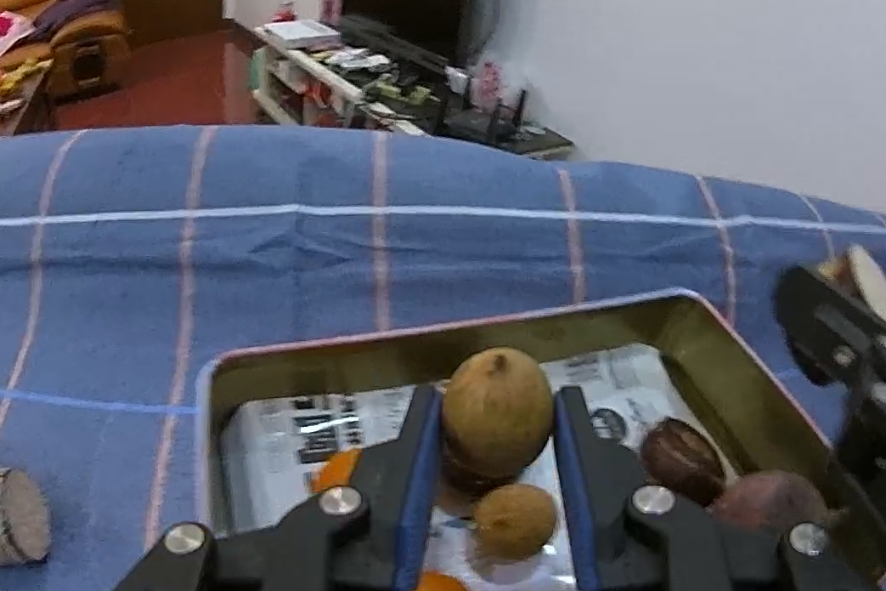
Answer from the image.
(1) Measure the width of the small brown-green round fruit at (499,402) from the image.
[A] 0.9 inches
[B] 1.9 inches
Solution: [A]
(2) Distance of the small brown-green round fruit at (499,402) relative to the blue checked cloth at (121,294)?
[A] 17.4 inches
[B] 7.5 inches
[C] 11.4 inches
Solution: [B]
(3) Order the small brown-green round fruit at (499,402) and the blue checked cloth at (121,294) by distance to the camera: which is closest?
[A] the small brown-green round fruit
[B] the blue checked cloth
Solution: [A]
